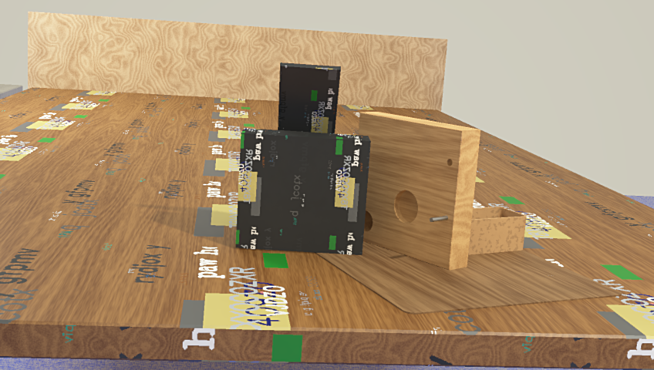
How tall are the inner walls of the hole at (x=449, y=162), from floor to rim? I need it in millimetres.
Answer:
4
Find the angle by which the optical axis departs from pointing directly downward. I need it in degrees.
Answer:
79
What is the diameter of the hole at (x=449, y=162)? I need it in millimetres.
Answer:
7
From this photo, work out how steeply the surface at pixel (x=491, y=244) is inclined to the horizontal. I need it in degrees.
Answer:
90
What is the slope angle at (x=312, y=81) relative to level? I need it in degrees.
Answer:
56
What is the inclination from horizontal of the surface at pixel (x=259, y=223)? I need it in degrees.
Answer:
90
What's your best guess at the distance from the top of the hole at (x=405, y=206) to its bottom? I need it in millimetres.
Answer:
7
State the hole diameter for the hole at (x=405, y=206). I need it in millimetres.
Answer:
33
